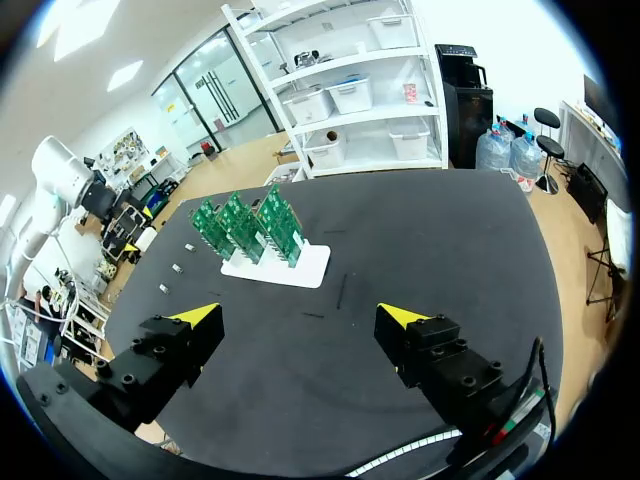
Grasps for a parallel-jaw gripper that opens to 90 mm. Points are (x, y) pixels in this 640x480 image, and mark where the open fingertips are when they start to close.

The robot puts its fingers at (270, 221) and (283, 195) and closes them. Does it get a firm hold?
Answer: No

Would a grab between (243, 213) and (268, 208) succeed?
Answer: No

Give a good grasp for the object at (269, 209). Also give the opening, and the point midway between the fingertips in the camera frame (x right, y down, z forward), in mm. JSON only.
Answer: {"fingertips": [[259, 232], [283, 194]], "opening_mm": 74, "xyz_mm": [-46, -29, 283]}

